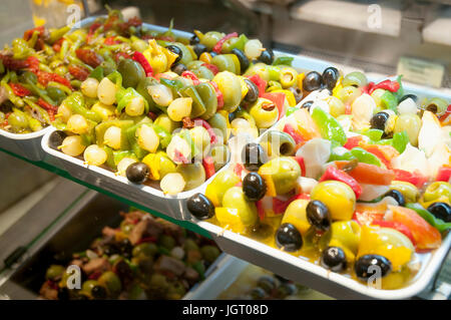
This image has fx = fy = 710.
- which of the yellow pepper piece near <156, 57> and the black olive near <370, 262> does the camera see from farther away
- The yellow pepper piece.
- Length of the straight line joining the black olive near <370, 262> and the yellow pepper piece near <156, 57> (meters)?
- Approx. 0.257 meters.
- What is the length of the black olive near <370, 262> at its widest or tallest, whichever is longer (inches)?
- Approx. 0.9 inches.
